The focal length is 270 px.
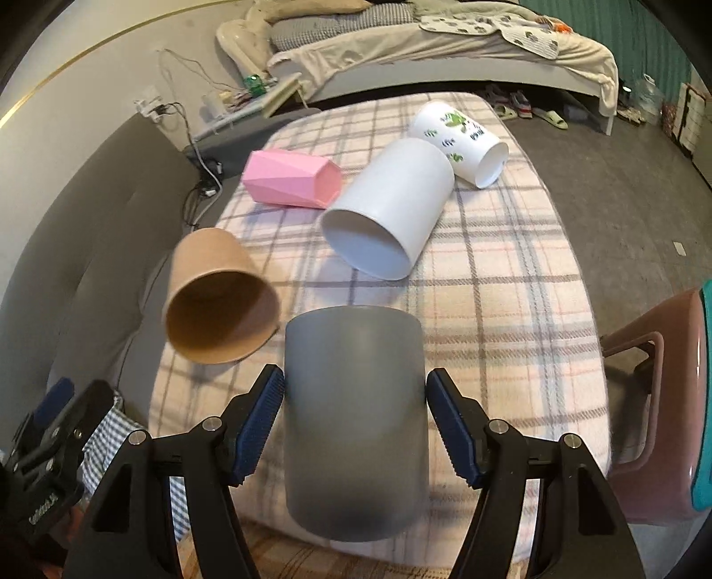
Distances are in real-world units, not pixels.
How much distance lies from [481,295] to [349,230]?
10.7 cm

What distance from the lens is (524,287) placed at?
6.72 inches

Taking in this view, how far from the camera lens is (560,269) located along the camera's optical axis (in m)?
0.167

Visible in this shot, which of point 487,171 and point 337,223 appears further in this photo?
point 487,171

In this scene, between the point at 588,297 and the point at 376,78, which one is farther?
the point at 376,78

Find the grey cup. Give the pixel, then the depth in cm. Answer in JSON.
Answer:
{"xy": [354, 414], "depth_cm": 9.1}

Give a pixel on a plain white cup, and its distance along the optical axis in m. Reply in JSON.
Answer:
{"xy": [387, 207], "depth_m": 0.157}

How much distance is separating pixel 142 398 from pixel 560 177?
1603 millimetres

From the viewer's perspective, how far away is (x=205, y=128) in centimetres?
92.3

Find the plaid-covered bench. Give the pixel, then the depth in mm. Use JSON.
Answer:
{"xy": [512, 285], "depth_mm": 174}

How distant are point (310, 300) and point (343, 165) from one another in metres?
0.191

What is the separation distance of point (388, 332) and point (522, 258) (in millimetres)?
146

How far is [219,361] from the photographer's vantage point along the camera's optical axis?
198 mm

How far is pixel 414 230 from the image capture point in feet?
0.544

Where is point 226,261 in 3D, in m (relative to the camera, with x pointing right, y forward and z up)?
(-0.086, 0.167, 0.025)

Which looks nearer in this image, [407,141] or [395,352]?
[395,352]

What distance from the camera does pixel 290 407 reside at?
0.106m

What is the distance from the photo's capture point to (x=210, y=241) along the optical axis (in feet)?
0.623

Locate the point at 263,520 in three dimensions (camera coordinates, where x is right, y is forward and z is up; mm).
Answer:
(-65, 137, -155)

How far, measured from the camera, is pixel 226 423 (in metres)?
0.074
